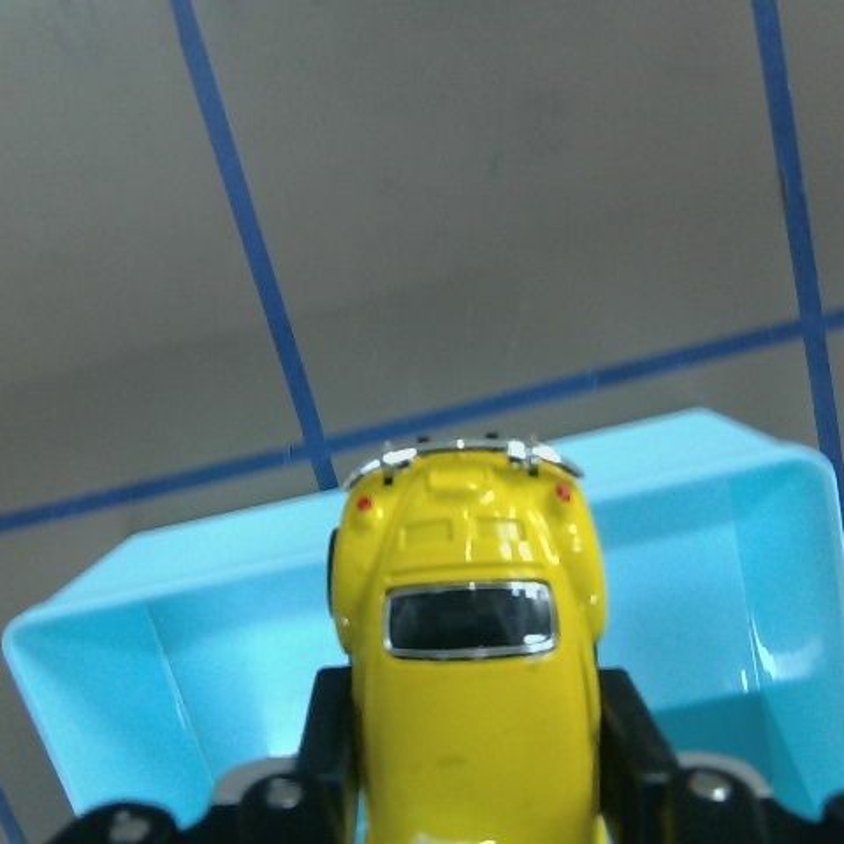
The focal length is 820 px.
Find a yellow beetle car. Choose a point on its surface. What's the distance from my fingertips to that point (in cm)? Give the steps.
Where the fingertips would meet: at (471, 716), depth: about 16.0 cm
Yellow beetle car: at (468, 596), depth: about 13.4 cm
Ahead = object depth - fingertip depth = 13.4 - 16.0 = -2.6 cm
Right of the fingertips: about -0.2 cm
Down from the fingertips: about -2.9 cm
Total distance = sqrt(ahead^2 + right^2 + down^2) = sqrt((-2.6)^2 + (-0.2)^2 + (-2.9)^2) = 3.9 cm
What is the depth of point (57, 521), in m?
0.417
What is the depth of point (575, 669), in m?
0.134
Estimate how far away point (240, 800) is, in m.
0.111
